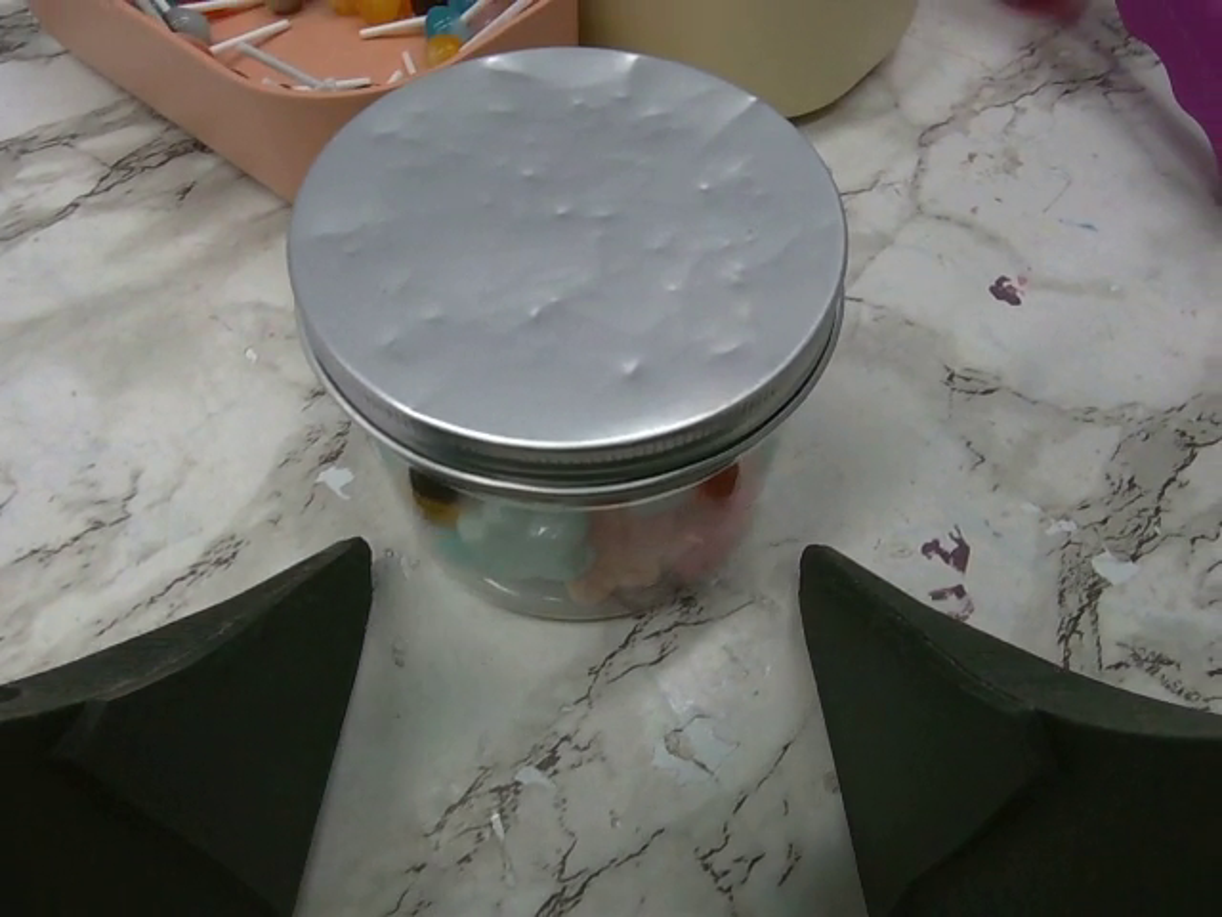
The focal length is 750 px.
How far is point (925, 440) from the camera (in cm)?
15.9
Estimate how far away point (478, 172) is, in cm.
10.4
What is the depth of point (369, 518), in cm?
15.3
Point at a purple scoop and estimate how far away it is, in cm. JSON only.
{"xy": [1169, 33], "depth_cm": 21.8}
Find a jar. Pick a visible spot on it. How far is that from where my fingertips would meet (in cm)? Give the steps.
Where the fingertips would meet: at (583, 562), depth ≈ 14.9 cm
Jar: at (566, 256), depth ≈ 9.8 cm
Forward = object depth − fingertip depth = 9.8 − 14.9 = -5.1 cm
Right of the fingertips ≈ 0.0 cm
Down from the fingertips ≈ -4.6 cm
Distance = √(forward² + right² + down²) = √((-5.1)² + 0.0² + (-4.6)²) = 6.9 cm
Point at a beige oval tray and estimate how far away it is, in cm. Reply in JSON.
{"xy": [270, 128], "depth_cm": 17.9}
